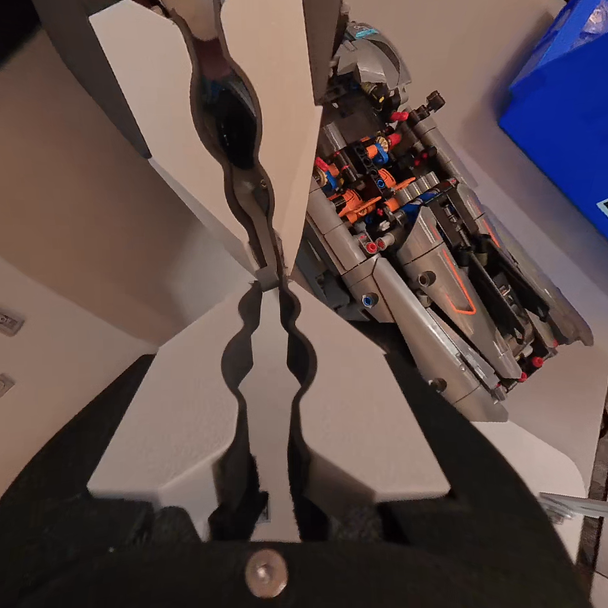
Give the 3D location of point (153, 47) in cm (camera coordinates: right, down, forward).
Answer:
(-4.8, -7.9, 11.3)

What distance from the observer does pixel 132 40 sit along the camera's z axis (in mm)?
111

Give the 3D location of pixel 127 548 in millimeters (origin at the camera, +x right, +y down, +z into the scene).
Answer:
(-25, 35, 48)

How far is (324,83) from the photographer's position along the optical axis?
0.123 meters

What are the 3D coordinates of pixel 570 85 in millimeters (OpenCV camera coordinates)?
(196, -163, 304)

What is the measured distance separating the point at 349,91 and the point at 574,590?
26.1cm

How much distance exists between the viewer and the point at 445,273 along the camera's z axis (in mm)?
206

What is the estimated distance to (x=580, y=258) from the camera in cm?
36.6

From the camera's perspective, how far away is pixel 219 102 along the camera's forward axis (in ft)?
0.729

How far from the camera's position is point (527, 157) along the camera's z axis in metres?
0.367

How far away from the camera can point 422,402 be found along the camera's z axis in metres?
0.083

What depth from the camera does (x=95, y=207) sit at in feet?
0.678

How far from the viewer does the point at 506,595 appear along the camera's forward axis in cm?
5.2

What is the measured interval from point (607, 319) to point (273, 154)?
37.3 centimetres
